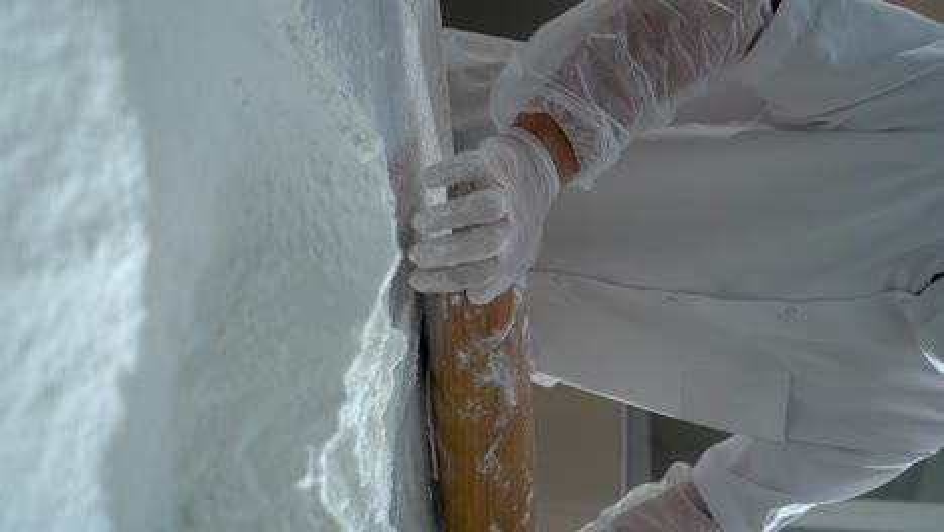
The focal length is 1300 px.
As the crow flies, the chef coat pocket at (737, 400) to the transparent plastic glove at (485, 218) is 1.6 feet.
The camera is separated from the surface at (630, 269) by 4.8 feet.
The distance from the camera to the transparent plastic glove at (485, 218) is 3.5 feet.
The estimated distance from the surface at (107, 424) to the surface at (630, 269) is 2.9 feet.
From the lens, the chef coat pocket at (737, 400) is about 4.6 feet away.
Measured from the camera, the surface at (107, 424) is 2.1 feet away.
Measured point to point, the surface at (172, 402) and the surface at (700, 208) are 2.8 feet apart.
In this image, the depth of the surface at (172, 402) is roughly 2.2 feet.
